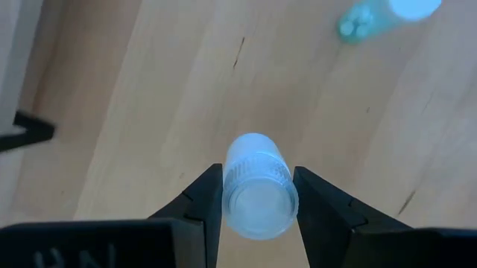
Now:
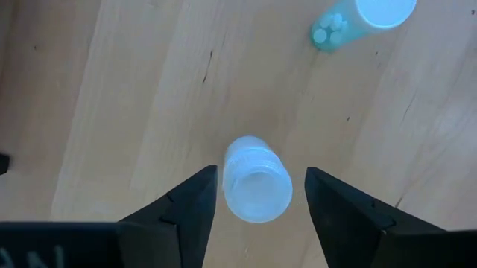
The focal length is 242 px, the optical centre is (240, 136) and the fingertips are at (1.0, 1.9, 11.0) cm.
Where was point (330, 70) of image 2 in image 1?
[354, 62]
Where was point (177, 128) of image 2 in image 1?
[203, 113]
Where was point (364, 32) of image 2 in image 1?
[392, 24]
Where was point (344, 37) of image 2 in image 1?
[370, 30]
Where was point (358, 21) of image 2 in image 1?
[387, 13]
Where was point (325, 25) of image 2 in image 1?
[352, 18]
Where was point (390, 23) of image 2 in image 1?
[417, 16]
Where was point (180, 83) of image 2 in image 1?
[211, 68]
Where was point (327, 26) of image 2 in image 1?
[354, 19]
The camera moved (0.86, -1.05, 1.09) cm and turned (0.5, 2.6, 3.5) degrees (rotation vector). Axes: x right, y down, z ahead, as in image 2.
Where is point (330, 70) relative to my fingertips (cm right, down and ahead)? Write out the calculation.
Match in image 1: (354, 62)
Lens distortion: small
Corrected for the turn = (354, 62) rotated by (-0.5, -2.6, -3.5) degrees = (336, 59)
Parallax in y = 59 - 70 = -11 px
Pixels from centre = 59 - 136 = -77 px
Depth = (focal length × move down - pixels from centre × move ahead) / parallax = (242 × (-1.05) - (-77) × 1.09) / (-11) = (-254.1 - (-83.93)) / (-11) = -170.17 / (-11) = 15.5 cm
Right of the camera = (x - centre x) × depth / focal length = (330 - 240) × 15.5 / 242 = 5.8 cm
Down from the camera = (y - centre y) × depth / focal length = (70 - 136) × 15.5 / 242 = -4.2 cm
From the fingertips = (right, down, depth) - fingertips = (5.8, -4.2, 15.5) - (1.0, 1.9, 11.0) = (4.8, -6.1, 4.5) cm
Between the fingers? no
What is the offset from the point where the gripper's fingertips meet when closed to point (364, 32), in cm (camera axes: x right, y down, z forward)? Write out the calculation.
Match in image 1: (392, 24)
Lens distortion: small
Corrected for the turn = (392, 24) rotated by (-0.5, -2.6, -3.5) degrees = (370, 21)
Parallax in y = 21 - 32 = -11 px
Pixels from centre = 21 - 136 = -115 px
Depth = (focal length × move down - pixels from centre × move ahead) / parallax = (242 × (-1.05) - (-115) × 1.09) / (-11) = (-254.1 - (-125.35)) / (-11) = -128.75 / (-11) = 11.7 cm
Right of the camera = (x - centre x) × depth / focal length = (364 - 240) × 11.7 / 242 = 6.0 cm
Down from the camera = (y - centre y) × depth / focal length = (32 - 136) × 11.7 / 242 = -5.0 cm
From the fingertips = (right, down, depth) - fingertips = (6.0, -5.0, 11.7) - (1.0, 1.9, 11.0) = (5.0, -6.9, 0.7) cm
Between the fingers? no
